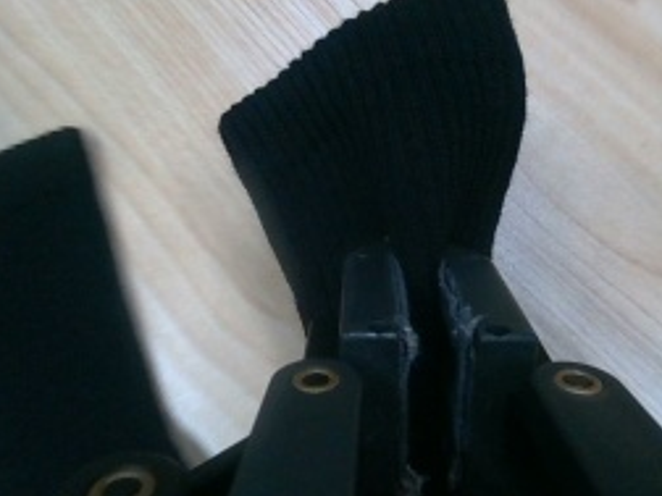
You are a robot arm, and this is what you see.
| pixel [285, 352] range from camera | 15 cm |
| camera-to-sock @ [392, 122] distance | 11 cm |
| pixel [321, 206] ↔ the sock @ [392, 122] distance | 2 cm |
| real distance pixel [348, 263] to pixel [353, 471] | 4 cm |
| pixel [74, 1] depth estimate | 20 cm |
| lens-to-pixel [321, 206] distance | 12 cm |
